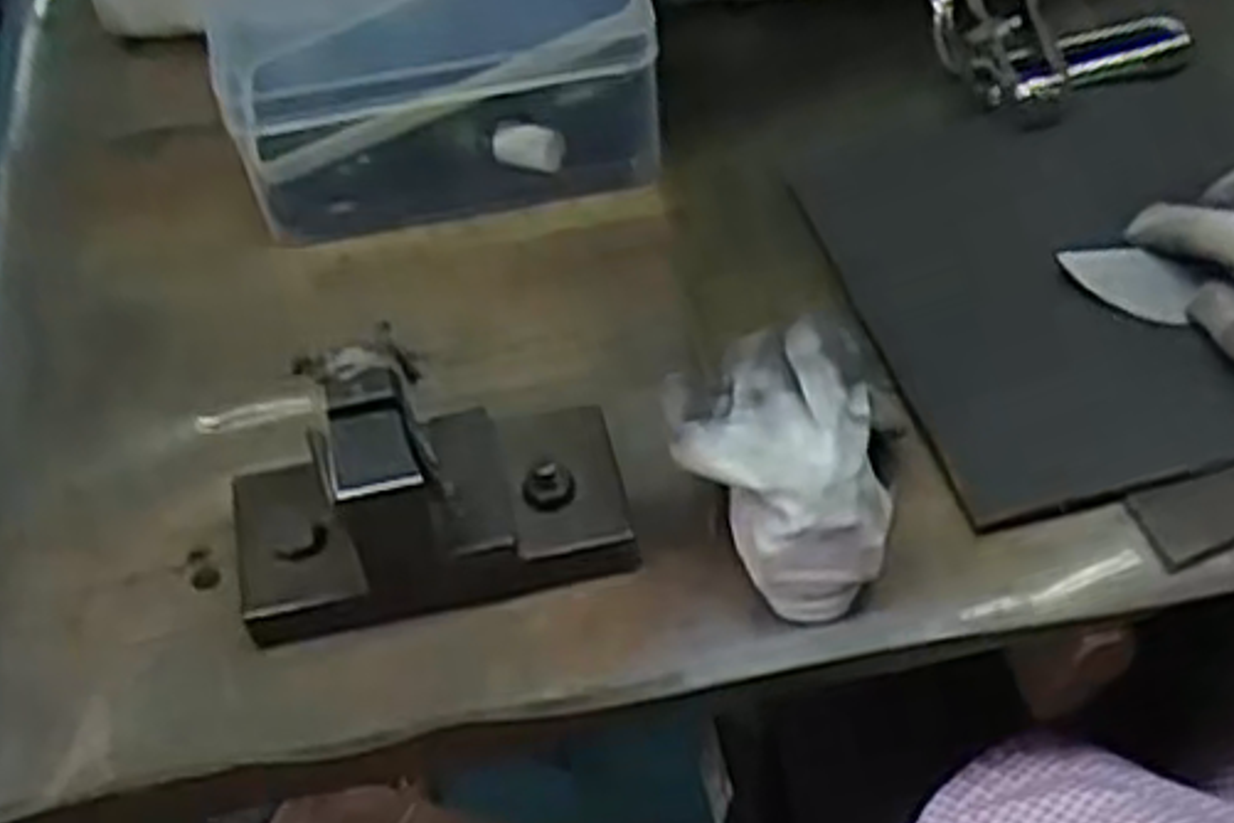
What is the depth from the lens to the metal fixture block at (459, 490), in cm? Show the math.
Edge pixels: (233, 526), (614, 449)
Real span across the view ~ 12.7 cm
Span in the image = sqrt((614 - 233)**2 + (526 - 449)**2) = 389 px
Focal length ~ 1510 px
Distance = focal length * real span / span in the image = 1510 * 12.7 / 389 = 49.3 cm
